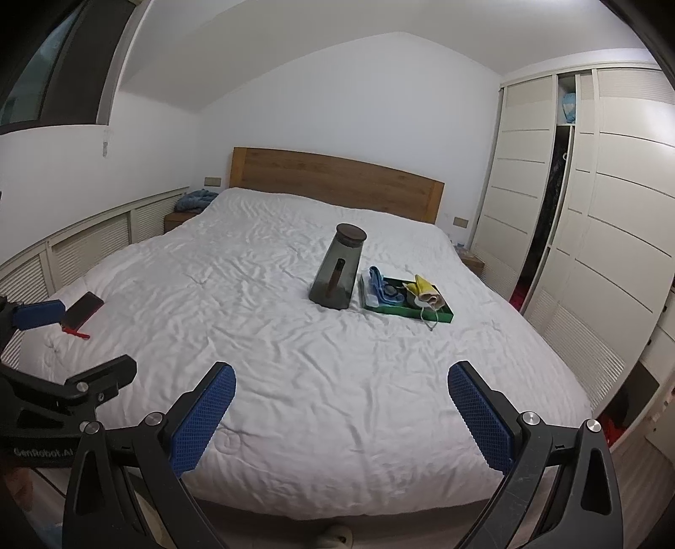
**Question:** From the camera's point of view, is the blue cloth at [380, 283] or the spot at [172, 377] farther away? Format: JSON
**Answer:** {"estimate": "blue cloth at [380, 283]"}

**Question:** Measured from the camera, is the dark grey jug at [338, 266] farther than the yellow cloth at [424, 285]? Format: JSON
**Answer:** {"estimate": false}

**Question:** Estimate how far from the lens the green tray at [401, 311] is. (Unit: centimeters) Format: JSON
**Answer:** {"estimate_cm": 84.9}

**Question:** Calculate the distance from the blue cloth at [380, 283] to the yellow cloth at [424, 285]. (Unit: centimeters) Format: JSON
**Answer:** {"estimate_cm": 16.4}

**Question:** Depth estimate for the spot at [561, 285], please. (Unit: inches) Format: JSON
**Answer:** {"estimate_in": 53.8}

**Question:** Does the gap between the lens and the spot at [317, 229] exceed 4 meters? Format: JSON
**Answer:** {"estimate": false}

